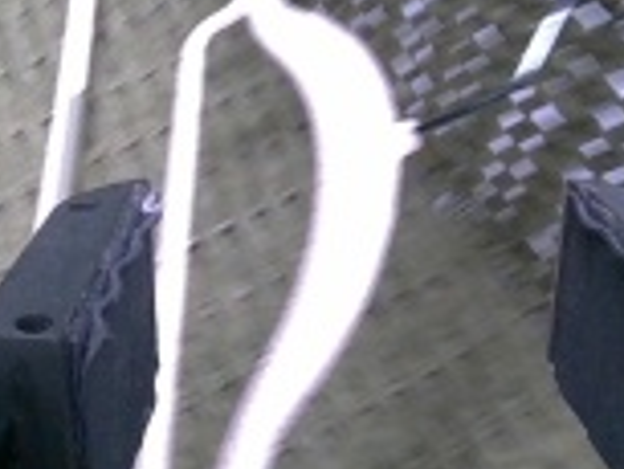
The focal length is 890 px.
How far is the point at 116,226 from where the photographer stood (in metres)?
0.097

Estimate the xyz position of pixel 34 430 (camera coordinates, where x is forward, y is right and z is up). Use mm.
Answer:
(78, -25, -17)

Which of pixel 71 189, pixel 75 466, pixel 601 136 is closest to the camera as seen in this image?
pixel 75 466

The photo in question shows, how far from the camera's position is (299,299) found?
0.273m

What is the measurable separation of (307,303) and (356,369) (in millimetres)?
26

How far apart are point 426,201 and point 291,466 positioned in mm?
97

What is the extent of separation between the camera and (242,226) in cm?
28.7

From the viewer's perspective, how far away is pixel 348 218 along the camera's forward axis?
0.945 feet

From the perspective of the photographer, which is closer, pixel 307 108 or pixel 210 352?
pixel 210 352

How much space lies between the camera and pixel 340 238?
28.4 cm

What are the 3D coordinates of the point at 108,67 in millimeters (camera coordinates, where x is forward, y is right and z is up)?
(321, -74, 60)

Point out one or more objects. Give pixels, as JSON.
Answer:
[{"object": "hanger", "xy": [336, 193]}]

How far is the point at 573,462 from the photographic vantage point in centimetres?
24.7

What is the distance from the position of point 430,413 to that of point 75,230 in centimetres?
17.7

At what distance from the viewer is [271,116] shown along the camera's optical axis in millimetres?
309

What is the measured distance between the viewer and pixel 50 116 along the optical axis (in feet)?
1.017

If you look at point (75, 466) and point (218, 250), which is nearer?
point (75, 466)

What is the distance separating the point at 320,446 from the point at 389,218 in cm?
7.9
